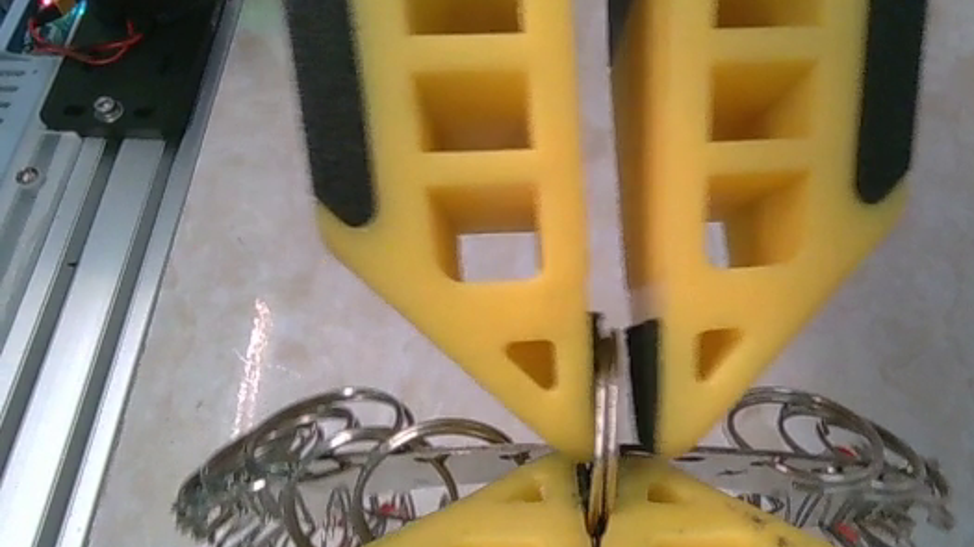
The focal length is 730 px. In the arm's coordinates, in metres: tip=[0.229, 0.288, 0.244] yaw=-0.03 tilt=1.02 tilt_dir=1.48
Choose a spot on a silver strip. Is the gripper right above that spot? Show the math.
Silver strip: pixel (71, 544)
Where the gripper would land: (599, 498)
Gap right in the picture ≈ -0.185 m
Gap up in the picture ≈ 0.026 m, ignoring height (the point only appears below the landing spot because of the viewpoint)
Picture right, in the arm's axes = (cos(yaw), sin(yaw)) = (cos(-0.03), sin(-0.03)) = (1.000, -0.030)
Picture up, in the arm's axes = (-sin(yaw), cos(yaw)) = (0.030, 1.000)
Move = gap right × picture right + gap up × picture up = -0.185 × (1.000, -0.030) + 0.026 × (0.030, 1.000) = (-0.184, 0.032) m
Goal = tip + move = (0.229, 0.288) + (-0.184, 0.032) = (0.045, 0.320) m
Distance to move = √((-0.184)² + 0.032²) = 0.187 m
Lined up (within 0.02 m)? 0.187 ≥ 0.02, so no
